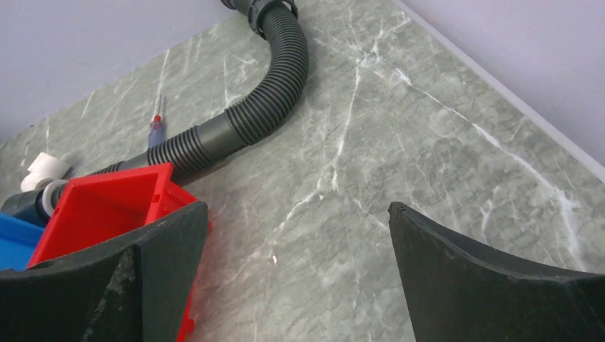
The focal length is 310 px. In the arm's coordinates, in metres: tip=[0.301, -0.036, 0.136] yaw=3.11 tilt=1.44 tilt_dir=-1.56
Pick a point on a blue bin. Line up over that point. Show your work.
Blue bin: at (19, 233)
Going straight down, the gripper lands at: (349, 273)
Gap right in the image ≈ -0.318 m
Gap up in the image ≈ 0.044 m
Image right, in the arm's axes = (cos(yaw), sin(yaw)) = (cos(3.11), sin(3.11)) = (-1.000, 0.032)
Image up, in the arm's axes = (-sin(yaw), cos(yaw)) = (-0.032, -1.000)
Move = gap right × image right + gap up × image up = -0.318 × (-1.000, 0.032) + 0.044 × (-0.032, -1.000) = (0.317, -0.054) m
Goal = tip + move = (0.301, -0.036) + (0.317, -0.054) = (0.618, -0.090) m
Distance to move = √(0.317² + (-0.054)²) = 0.322 m
Lined up to begin with (within 0.02 m)? 0.322 ≥ 0.02, so no
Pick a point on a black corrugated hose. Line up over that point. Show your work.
Black corrugated hose: at (194, 149)
Going straight down, the gripper lands at: (349, 273)
Gap right in the image ≈ -0.149 m
Gap up in the image ≈ 0.128 m
Image right, in the arm's axes = (cos(yaw), sin(yaw)) = (cos(3.11), sin(3.11)) = (-1.000, 0.032)
Image up, in the arm's axes = (-sin(yaw), cos(yaw)) = (-0.032, -1.000)
Move = gap right × image right + gap up × image up = -0.149 × (-1.000, 0.032) + 0.128 × (-0.032, -1.000) = (0.145, -0.133) m
Goal = tip + move = (0.301, -0.036) + (0.145, -0.133) = (0.446, -0.169) m
Distance to move = √(0.145² + (-0.133)²) = 0.197 m
Lined up to begin with (within 0.02 m)? 0.197 ≥ 0.02, so no
